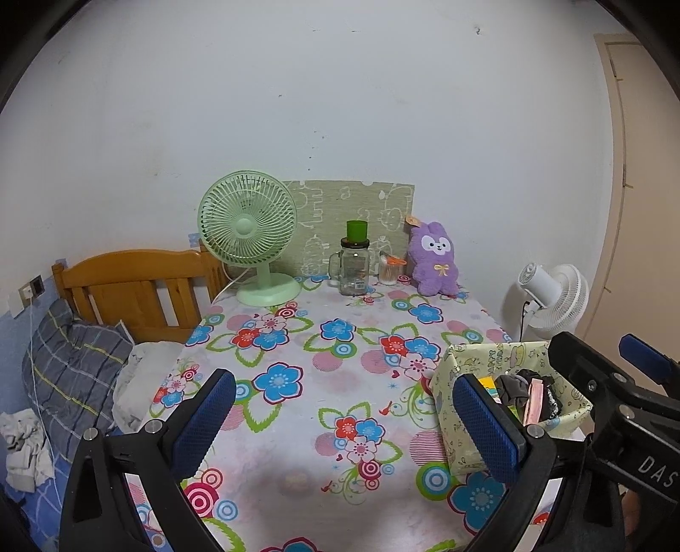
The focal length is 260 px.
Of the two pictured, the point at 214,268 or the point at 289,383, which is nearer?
the point at 289,383

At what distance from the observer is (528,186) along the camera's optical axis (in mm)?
693

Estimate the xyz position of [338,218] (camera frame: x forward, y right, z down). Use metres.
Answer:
(0.725, -0.012, -0.225)

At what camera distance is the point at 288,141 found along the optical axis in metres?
0.61

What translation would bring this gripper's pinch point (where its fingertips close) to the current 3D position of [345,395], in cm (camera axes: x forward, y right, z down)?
(25.3, 0.4, 11.6)

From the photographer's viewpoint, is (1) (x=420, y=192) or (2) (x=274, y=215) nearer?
(2) (x=274, y=215)

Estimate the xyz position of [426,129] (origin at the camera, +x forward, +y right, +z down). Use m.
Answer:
(0.614, 0.241, -0.483)

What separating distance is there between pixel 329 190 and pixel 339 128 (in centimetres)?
18.4

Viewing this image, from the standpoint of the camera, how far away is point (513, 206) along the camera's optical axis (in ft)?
2.39

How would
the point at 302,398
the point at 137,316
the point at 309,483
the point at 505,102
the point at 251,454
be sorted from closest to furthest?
the point at 309,483
the point at 251,454
the point at 302,398
the point at 505,102
the point at 137,316

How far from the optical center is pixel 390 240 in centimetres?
76.6

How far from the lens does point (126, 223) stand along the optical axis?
641 mm

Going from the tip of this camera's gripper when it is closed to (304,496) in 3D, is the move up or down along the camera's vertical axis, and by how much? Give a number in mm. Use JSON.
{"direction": "down", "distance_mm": 194}

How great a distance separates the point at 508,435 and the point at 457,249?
0.82 metres

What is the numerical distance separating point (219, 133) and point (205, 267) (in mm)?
401

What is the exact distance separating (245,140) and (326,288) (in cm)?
48.3

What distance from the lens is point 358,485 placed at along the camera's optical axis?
0.25 m

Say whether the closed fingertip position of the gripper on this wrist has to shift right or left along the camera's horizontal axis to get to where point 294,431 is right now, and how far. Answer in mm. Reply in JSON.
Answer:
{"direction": "left", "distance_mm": 66}

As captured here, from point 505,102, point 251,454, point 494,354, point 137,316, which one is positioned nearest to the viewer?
point 251,454

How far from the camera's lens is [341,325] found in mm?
552

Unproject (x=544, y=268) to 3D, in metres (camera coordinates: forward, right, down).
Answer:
(0.844, 0.831, -0.115)

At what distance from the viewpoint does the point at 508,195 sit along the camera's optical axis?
70.9 centimetres

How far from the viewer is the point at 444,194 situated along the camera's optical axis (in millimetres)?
707

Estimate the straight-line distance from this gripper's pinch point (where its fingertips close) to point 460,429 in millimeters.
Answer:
205

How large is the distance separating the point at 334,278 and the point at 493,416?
71.2 cm

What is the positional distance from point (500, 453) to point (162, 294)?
38.47 inches

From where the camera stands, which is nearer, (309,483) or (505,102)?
(309,483)
